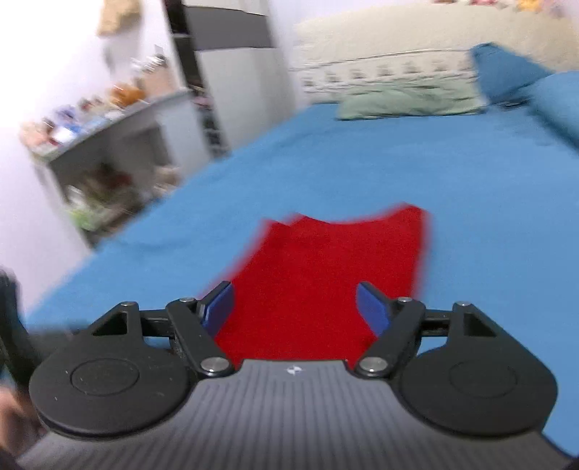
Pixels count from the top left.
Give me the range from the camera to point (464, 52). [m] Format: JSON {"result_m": 0.957}
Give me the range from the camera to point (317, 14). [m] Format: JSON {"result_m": 1.205}
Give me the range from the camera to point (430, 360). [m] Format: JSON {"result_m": 0.058}
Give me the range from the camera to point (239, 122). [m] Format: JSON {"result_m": 1.341}
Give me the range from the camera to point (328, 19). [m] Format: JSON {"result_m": 1.156}
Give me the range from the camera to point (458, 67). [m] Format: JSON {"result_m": 1.012}
